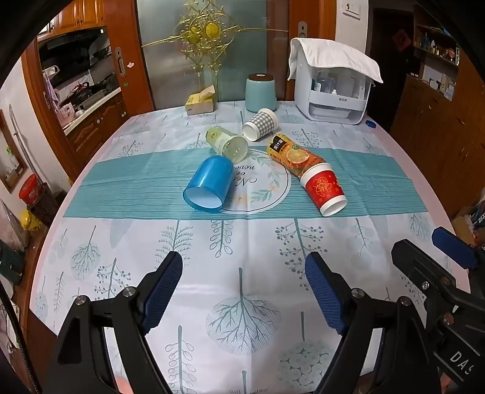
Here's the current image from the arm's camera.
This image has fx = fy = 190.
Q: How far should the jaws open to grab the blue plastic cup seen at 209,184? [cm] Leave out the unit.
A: 7
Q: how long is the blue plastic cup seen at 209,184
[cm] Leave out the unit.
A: 11
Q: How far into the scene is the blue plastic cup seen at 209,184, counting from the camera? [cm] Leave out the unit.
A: 30
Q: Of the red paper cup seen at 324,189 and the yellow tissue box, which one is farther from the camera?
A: yellow tissue box
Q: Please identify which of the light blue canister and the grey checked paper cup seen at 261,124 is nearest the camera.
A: grey checked paper cup
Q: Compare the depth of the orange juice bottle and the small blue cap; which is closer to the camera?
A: orange juice bottle
